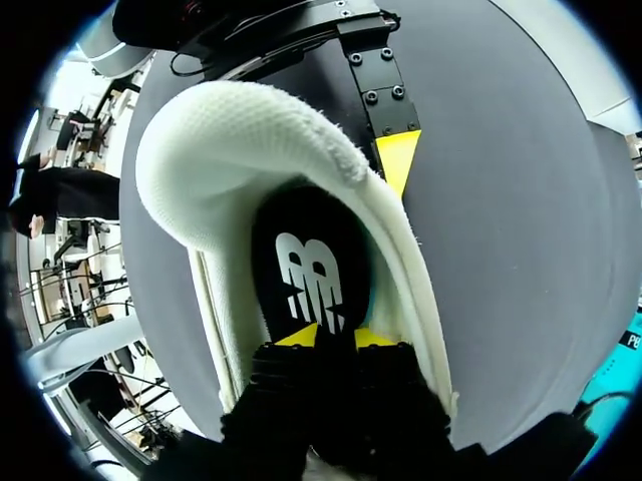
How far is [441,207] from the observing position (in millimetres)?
119

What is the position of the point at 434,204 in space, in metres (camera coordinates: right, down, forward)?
(0.062, -0.026, 0.120)

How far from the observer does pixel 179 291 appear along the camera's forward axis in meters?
0.165

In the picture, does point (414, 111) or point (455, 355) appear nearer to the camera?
point (414, 111)

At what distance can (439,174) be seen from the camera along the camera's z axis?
0.118 meters

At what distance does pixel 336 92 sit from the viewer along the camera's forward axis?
0.125 metres

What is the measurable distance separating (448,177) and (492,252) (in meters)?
0.058

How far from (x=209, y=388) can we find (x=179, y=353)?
55 mm

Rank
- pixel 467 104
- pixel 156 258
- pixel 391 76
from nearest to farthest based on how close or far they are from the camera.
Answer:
pixel 391 76 < pixel 467 104 < pixel 156 258

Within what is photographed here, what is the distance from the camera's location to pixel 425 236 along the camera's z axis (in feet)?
0.402

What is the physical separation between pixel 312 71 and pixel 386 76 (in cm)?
10.1

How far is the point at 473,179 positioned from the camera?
0.113m

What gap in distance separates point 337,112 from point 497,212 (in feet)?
0.428

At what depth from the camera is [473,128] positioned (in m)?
0.109

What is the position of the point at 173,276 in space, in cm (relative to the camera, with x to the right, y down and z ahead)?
(-16.5, 3.0, 16.5)

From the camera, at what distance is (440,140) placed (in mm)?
115

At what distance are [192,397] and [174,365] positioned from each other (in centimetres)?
5.6

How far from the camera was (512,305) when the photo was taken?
11.2 centimetres

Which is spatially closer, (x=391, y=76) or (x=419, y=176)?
(x=391, y=76)

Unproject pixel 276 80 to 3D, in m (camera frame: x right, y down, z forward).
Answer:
(-0.051, -0.141, 0.132)

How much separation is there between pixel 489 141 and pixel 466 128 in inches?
0.77

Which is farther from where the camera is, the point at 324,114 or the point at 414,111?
the point at 324,114

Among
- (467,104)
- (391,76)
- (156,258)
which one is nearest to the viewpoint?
(391,76)
